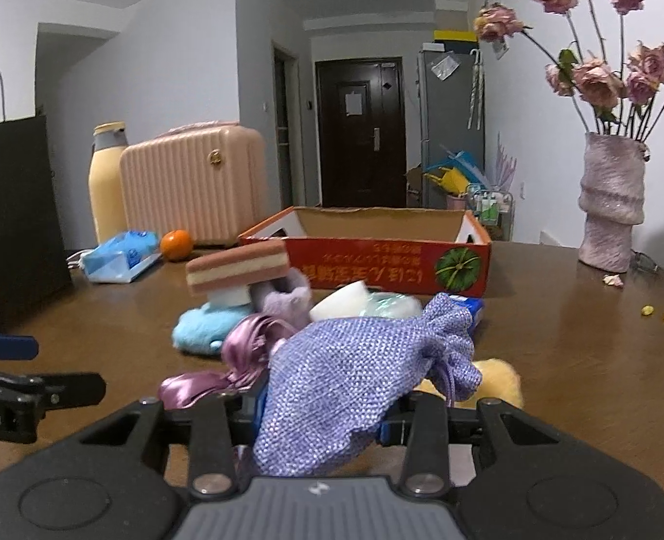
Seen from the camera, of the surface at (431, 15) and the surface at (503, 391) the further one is the surface at (431, 15).
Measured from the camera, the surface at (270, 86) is 130.7 in away.
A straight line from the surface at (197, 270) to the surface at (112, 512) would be 12.2 in long.
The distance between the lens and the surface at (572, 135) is 41.4 in.
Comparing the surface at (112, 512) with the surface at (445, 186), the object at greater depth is the surface at (445, 186).
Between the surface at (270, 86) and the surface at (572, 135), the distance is 119.7 in.
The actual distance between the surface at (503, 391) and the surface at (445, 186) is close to 105.7 in.
